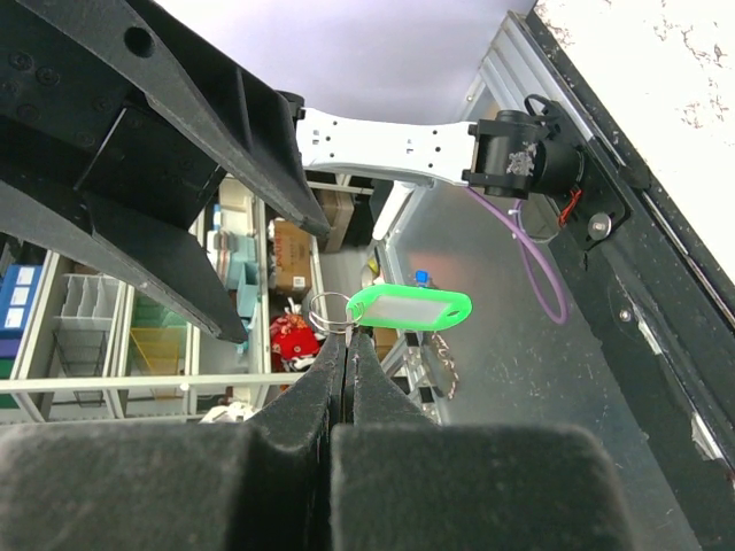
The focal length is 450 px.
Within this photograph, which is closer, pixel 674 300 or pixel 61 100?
pixel 61 100

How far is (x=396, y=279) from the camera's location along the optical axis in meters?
1.01

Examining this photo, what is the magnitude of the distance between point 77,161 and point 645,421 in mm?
505

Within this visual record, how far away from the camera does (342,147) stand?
0.49 metres

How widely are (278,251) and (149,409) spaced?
39.38 inches

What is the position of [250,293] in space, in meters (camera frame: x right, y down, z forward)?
(-0.604, 0.077, 2.276)

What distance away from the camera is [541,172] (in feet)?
1.62

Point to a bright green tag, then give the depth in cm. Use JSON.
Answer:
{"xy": [410, 307], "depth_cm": 15.3}

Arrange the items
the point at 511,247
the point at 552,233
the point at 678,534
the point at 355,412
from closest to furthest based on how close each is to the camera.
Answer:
the point at 355,412 < the point at 678,534 < the point at 552,233 < the point at 511,247

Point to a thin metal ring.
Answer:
[324, 311]

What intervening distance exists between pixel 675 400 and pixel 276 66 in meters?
0.66

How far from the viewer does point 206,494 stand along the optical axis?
31mm

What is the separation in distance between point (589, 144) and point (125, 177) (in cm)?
50.0

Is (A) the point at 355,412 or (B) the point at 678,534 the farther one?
(B) the point at 678,534

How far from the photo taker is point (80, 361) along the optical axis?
1.99 meters

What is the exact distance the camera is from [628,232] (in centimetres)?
46.9

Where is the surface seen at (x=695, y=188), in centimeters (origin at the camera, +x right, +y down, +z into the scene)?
(29.6, -8.1, 40.6)

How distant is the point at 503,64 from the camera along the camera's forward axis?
67.8cm

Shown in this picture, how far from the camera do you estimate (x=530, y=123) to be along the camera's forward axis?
1.546ft
